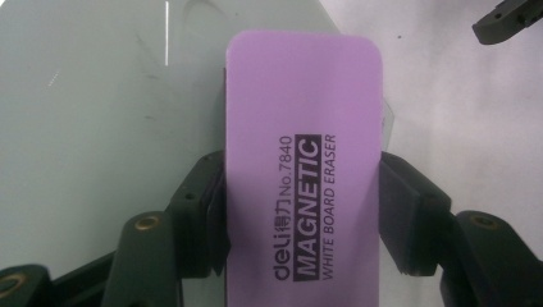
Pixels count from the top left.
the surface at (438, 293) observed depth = 6.4 in
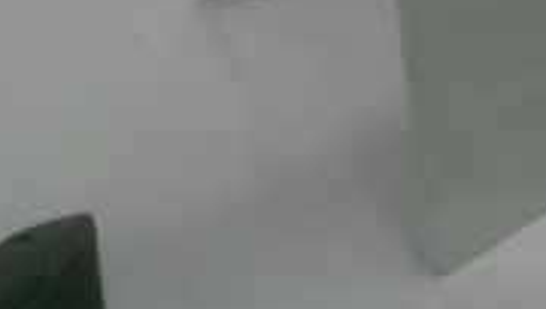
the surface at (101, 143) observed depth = 7.9 in
